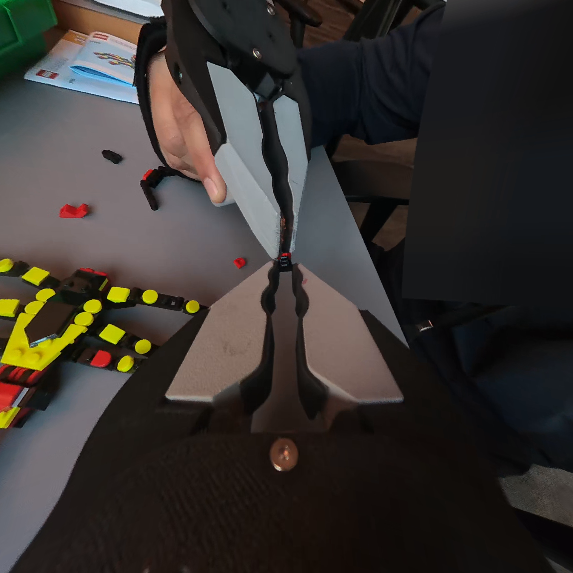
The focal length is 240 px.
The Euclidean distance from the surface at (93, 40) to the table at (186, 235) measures 0.308 metres.
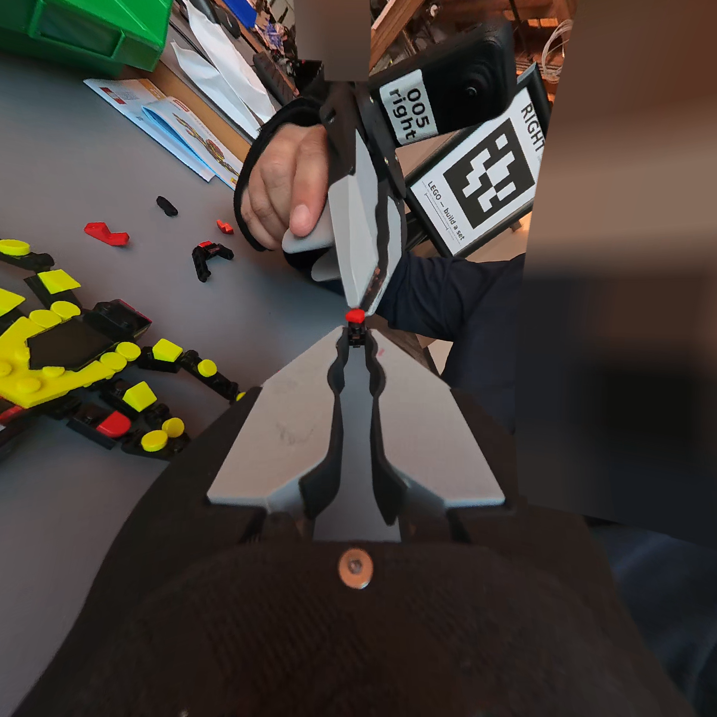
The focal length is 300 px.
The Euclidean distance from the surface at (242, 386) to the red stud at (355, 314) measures 0.086 metres.
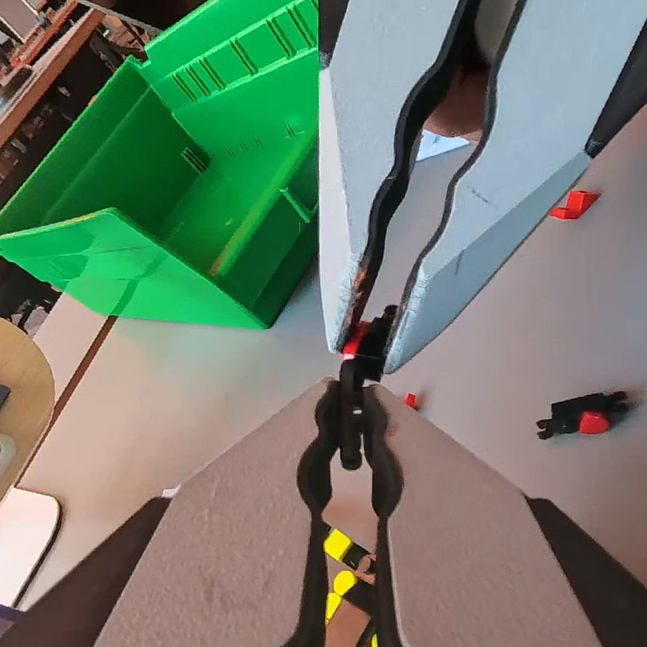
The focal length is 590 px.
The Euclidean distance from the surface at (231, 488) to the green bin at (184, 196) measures 0.533 metres.
